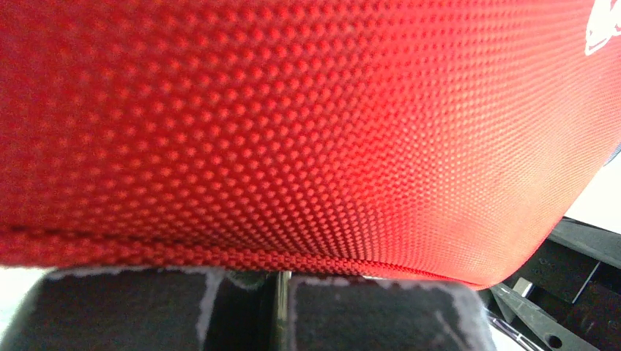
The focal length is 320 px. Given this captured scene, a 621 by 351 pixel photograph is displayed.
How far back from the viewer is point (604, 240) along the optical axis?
214 millimetres

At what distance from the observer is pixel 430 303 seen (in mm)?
32

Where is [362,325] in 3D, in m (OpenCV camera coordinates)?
(0.005, 0.015, 0.031)

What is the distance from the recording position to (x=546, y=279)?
0.25m

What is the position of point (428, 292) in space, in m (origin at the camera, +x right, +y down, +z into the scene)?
(0.013, 0.012, 0.033)

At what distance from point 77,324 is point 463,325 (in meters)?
0.04

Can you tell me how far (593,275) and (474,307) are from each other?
27.8 centimetres

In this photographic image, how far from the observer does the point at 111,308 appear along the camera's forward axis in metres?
0.03

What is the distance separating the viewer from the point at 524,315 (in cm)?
22.0

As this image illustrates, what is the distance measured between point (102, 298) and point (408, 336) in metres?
0.03

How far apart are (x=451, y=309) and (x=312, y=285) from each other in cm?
1.4

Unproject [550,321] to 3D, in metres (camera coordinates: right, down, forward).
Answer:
(0.165, 0.099, 0.214)

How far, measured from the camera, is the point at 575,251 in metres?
0.24

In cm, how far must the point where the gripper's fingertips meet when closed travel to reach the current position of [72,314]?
11.9

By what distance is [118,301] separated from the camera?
3.2cm

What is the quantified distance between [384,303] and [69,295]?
3.3cm

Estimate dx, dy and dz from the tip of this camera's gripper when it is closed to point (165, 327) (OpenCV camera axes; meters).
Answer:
(-0.008, -0.002, -0.118)

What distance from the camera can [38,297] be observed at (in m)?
0.03

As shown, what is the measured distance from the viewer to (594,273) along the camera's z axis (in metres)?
0.23
